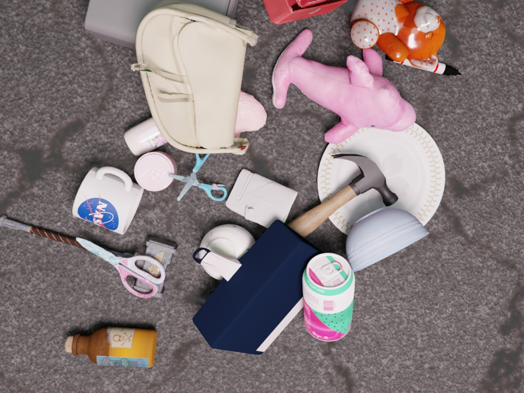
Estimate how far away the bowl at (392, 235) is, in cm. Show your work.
Edges: (347, 259), (420, 222)
True size parallel to the image plane ≈ 14.4 cm
Size in the image = √((420 - 347)² + (259 - 222)²) = 82 px
Focal length ≈ 500 px
Distance = focal length · true size / size in the image = 500 · 14.4 / 82 = 87.8 cm
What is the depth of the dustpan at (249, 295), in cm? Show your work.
Edges: (305, 238), (214, 348)
True size parallel to the image plane ≈ 24.9 cm
Size in the image = √((305 - 214)² + (348 - 238)²) = 143 px
Distance = focal length · true size / size in the image = 500 · 24.9 / 143 = 87.1 cm
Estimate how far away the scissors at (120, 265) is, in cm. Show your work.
Edges: (79, 244), (163, 267)
True size parallel to the image plane ≈ 15.3 cm
Size in the image = √((163 - 79)² + (267 - 244)²) = 87 px
Distance = focal length · true size / size in the image = 500 · 15.3 / 87 = 87.9 cm
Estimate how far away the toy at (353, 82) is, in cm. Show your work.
Edges: (272, 103), (410, 103)
True size parallel to the image plane ≈ 23.5 cm
Size in the image = 410 - 272 = 138 px
Distance = focal length · true size / size in the image = 500 · 23.5 / 138 = 85.1 cm
